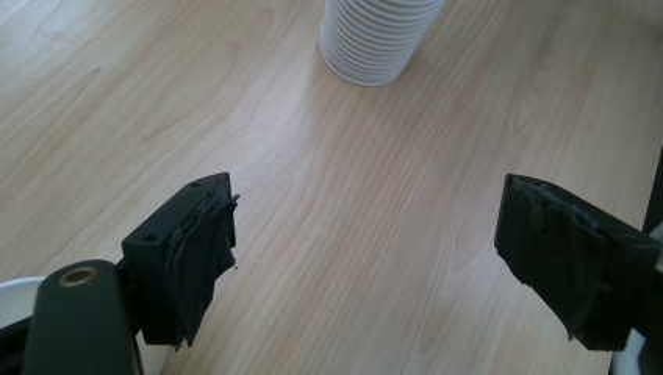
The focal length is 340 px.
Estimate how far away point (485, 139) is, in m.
0.27
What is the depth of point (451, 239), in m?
0.24
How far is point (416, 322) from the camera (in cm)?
22.0
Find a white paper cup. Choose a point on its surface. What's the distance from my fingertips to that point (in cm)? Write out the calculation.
Where the fingertips would meet: at (361, 193), depth ≈ 11.2 cm
White paper cup: at (374, 30), depth ≈ 20.9 cm
Forward = object depth - fingertip depth = 20.9 - 11.2 = 9.7 cm
Right of the fingertips ≈ 1.7 cm
Down from the fingertips ≈ -9.9 cm
Straight-line distance = √(forward² + right² + down²) = √(9.7² + 1.7² + (-9.9)²) = 14.0 cm
